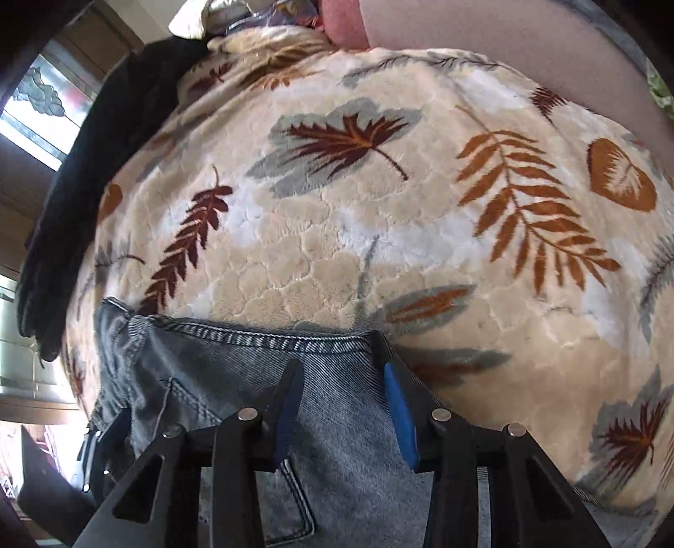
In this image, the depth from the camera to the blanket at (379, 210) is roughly 174 millimeters.
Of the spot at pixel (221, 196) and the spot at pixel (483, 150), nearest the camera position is the spot at pixel (483, 150).
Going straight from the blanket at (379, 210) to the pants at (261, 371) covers 134 millimeters.
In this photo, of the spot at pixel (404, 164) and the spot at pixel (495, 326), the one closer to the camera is the spot at pixel (495, 326).
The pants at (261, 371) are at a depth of 153 millimeters.
